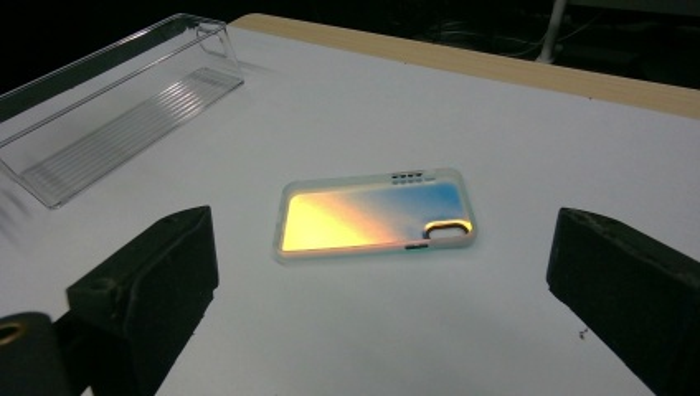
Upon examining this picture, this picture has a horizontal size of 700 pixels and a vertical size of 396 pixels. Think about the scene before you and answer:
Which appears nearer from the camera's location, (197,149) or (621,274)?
(621,274)

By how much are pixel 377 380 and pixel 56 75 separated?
438 mm

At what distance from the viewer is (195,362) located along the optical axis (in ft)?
0.714

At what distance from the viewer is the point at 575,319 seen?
20.6cm

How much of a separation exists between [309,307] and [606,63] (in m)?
1.747

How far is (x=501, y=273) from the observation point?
23.2 centimetres

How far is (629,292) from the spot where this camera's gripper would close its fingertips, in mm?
64

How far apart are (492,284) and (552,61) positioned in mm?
1621

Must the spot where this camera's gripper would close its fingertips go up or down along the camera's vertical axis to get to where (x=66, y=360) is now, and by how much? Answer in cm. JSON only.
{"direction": "down", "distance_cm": 1.7}

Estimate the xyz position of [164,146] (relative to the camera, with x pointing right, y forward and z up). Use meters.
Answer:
(-0.198, 0.382, 0.055)

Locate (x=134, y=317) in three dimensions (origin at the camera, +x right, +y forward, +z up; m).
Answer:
(-0.033, 0.056, -0.019)

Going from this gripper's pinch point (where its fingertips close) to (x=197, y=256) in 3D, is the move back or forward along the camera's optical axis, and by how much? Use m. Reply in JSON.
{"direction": "back", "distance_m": 0.037}

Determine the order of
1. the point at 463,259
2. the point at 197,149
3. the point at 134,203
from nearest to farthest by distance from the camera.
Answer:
the point at 463,259, the point at 134,203, the point at 197,149

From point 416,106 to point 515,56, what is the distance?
1.464 m

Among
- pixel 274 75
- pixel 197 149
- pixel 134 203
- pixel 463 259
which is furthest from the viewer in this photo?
pixel 274 75

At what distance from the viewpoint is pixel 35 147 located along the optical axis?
0.407m

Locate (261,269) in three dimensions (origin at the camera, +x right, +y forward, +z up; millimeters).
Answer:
(-63, 258, -52)

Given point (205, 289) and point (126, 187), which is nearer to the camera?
point (205, 289)

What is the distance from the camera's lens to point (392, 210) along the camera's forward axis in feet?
0.918

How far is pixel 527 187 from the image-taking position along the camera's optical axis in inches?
10.93

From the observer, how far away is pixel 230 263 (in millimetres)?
266

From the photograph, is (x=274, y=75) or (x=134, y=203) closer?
(x=134, y=203)

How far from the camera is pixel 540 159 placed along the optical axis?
0.295 meters

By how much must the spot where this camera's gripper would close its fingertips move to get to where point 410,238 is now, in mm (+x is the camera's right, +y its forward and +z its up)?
(35, 147, -23)

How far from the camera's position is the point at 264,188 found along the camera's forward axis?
31.5 cm

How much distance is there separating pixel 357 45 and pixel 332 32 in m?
0.072

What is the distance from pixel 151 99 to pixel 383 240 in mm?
372
